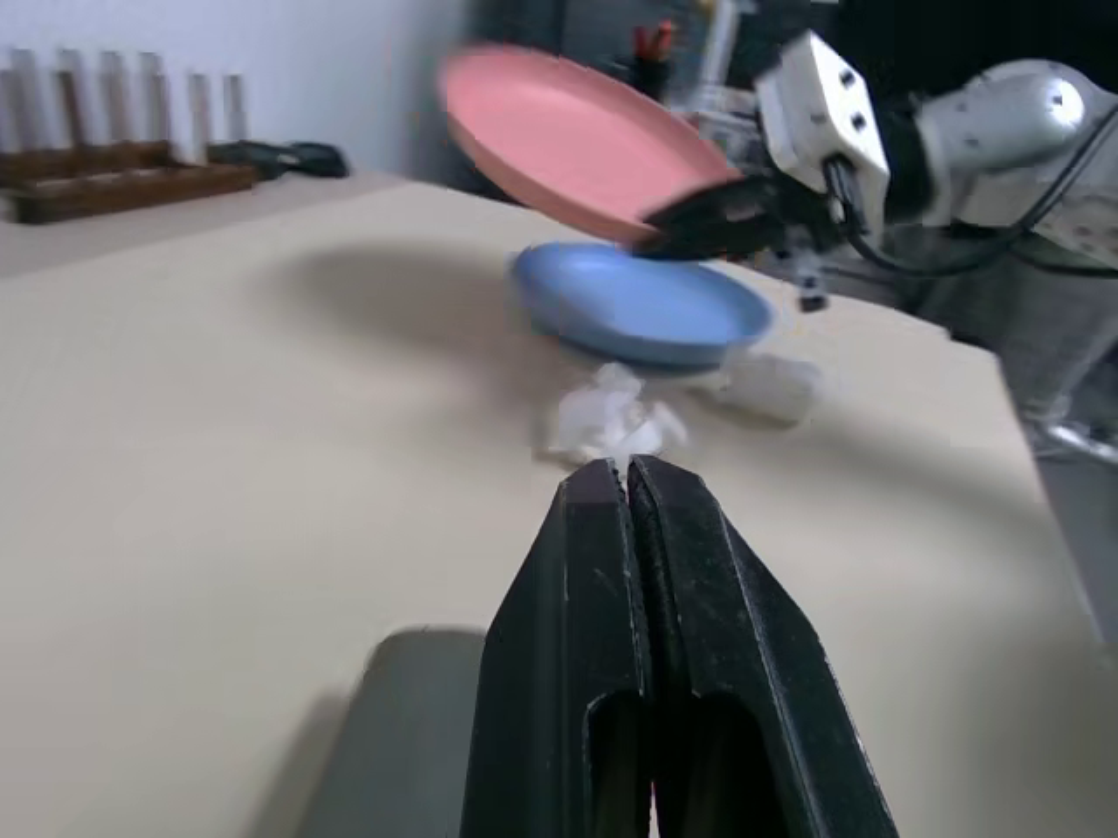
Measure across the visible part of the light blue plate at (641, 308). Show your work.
Physical span ≈ 17.3 cm
Edges: (514, 282), (762, 334)
Apparent span = √((762 - 514)² + (334 - 282)²) = 253 px
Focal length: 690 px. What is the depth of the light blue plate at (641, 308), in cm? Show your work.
Distance from the camera = focal length × physical span / apparent span = 690 × 17.3 / 253 = 47.2 cm
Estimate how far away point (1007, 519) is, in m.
0.355
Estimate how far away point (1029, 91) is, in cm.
29.5
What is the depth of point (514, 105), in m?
0.438
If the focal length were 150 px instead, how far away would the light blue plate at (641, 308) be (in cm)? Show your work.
Distance from the camera = focal length × physical span / apparent span = 150 × 17.3 / 253 = 10.3 cm
